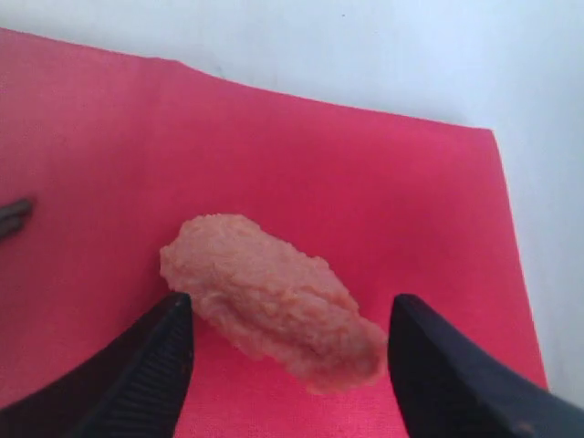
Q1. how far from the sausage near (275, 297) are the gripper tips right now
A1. 0.007 meters.

